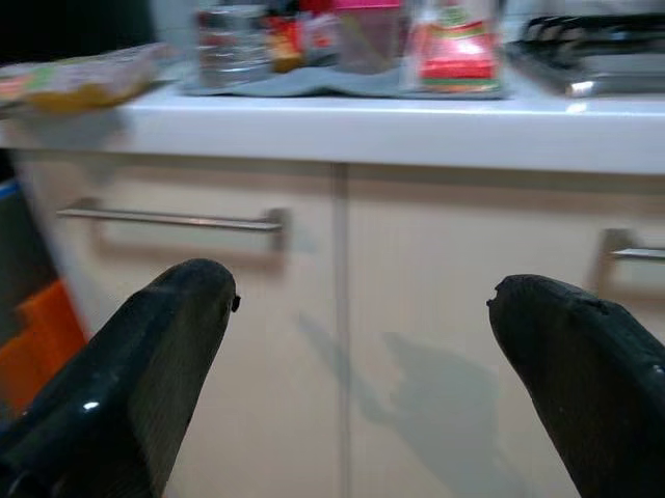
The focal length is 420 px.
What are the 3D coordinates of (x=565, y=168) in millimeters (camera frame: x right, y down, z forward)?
(143, -46, 257)

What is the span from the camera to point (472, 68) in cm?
28.4

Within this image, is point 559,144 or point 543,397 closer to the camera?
point 543,397

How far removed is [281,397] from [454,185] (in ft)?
0.965

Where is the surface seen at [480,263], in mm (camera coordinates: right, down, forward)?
(109, 14, 313)

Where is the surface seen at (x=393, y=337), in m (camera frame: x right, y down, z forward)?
(0.053, 0.083, 0.370)

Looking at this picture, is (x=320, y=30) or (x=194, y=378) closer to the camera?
(x=194, y=378)

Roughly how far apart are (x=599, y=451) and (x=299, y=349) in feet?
1.148

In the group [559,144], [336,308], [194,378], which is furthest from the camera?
[336,308]

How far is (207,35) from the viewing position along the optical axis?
329 millimetres

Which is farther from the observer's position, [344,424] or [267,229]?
[344,424]

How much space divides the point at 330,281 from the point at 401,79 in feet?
0.569

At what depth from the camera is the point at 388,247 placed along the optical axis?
32.7 centimetres

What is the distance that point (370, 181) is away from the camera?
0.991 ft

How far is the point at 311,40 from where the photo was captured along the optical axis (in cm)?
38.0

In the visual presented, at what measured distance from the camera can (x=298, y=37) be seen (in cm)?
37.3

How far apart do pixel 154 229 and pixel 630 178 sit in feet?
1.174

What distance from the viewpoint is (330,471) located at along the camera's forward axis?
0.493 m

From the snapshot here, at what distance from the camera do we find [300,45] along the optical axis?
37.2cm

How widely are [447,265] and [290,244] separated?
126 millimetres

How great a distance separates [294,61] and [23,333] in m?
0.371

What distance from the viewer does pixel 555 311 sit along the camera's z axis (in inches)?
3.11

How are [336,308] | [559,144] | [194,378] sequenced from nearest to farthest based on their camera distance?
1. [194,378]
2. [559,144]
3. [336,308]
